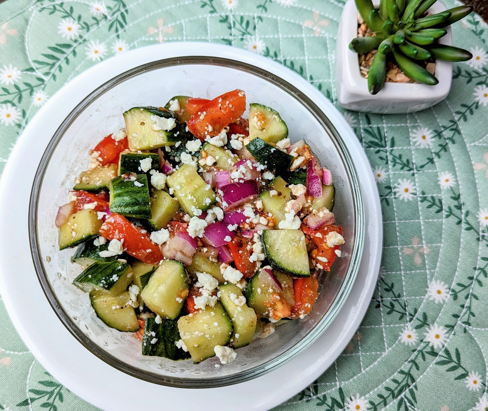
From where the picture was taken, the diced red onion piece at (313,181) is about 26.0 cm away.
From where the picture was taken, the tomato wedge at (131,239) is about 25.1 cm away.
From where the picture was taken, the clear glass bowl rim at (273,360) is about 26.7 cm away.
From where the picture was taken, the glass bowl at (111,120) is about 29.4 cm away.
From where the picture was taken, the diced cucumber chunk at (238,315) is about 24.2 cm away.
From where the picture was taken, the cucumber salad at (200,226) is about 24.8 cm away.
